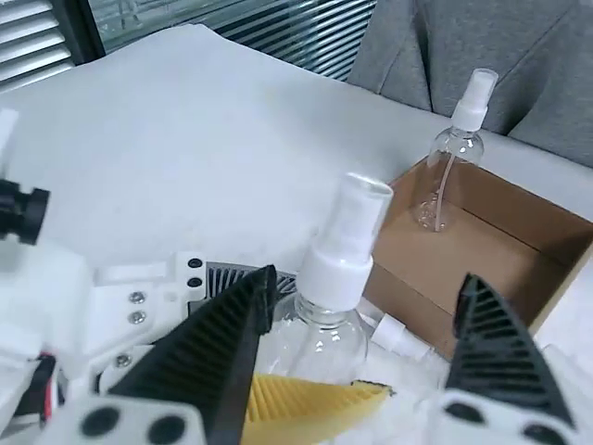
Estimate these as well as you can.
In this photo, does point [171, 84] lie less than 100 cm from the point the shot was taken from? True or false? True
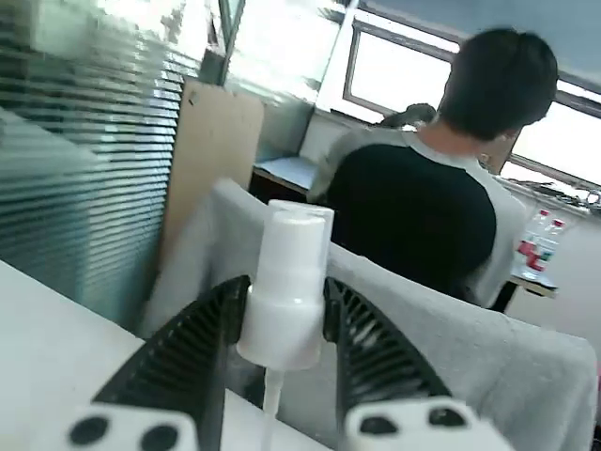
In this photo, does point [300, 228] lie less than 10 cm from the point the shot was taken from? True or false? False
